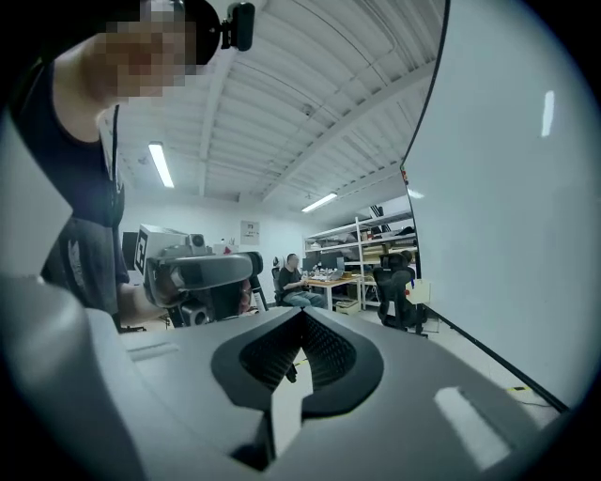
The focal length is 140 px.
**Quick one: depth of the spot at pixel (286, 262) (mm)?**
2389 millimeters from the camera.

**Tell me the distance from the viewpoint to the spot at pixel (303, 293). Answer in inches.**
That's 84.8 inches.

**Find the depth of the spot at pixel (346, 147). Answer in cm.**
189.3 centimeters from the camera.

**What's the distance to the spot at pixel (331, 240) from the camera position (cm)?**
About 422.9 centimeters from the camera.

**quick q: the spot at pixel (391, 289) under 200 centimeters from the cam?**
Yes.

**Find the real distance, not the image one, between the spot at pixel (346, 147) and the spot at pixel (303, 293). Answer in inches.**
Straight line: 92.2 inches.

